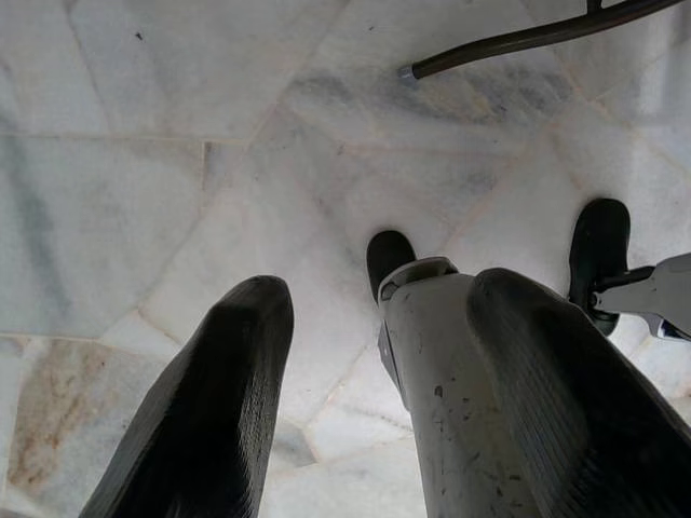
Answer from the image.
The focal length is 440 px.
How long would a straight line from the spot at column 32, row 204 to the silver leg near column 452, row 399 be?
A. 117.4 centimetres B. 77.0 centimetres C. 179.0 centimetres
B.

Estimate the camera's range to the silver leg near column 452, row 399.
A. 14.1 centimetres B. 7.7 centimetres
A.

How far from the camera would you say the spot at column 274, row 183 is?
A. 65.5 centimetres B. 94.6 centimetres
A.

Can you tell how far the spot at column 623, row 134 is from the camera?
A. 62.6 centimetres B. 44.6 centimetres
A.

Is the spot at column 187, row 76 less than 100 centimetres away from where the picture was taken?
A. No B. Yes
B.

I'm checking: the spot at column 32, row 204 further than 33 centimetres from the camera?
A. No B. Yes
B.

